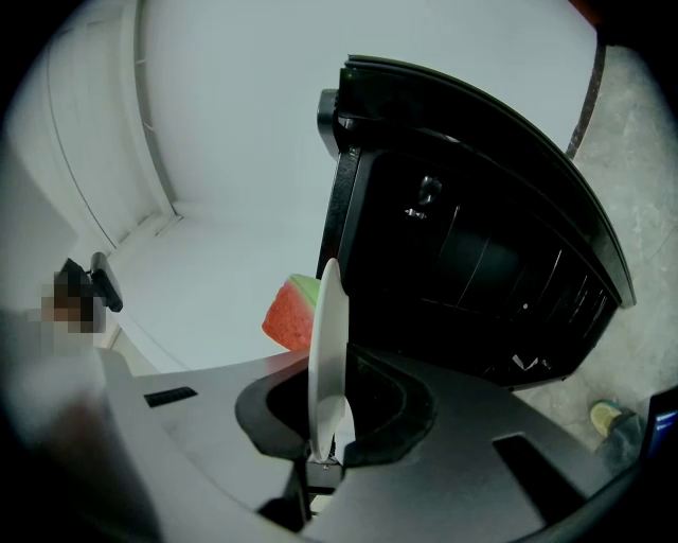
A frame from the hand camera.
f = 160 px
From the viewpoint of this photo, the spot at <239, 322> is 667 mm away.
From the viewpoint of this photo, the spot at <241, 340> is 619 mm away.
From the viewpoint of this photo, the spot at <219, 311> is 682 mm away.
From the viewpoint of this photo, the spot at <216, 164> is 721 mm away.
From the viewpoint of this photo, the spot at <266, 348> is 616 mm away.
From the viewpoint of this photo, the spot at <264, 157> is 686 mm away.
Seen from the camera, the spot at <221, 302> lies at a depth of 710 mm.
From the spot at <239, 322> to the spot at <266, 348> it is 186 mm.
